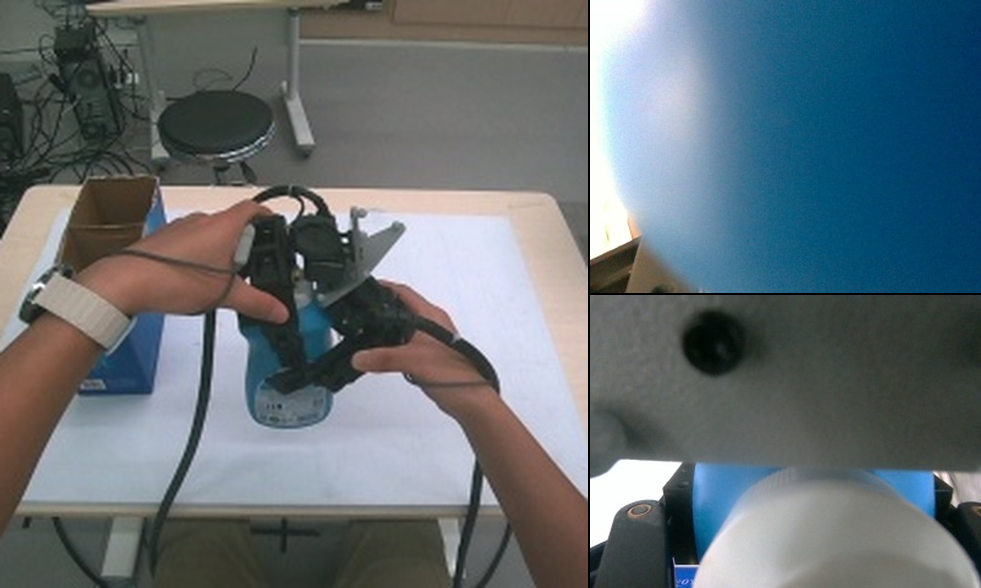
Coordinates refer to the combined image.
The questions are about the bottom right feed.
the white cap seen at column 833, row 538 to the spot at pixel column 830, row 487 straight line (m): 0.014
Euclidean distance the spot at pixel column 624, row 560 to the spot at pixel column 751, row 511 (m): 0.035
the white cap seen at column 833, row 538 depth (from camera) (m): 0.056
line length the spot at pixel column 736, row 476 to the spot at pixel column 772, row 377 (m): 0.041
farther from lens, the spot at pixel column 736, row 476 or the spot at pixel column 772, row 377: spot at pixel column 736, row 476
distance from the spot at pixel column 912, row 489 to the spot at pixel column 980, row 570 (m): 0.025
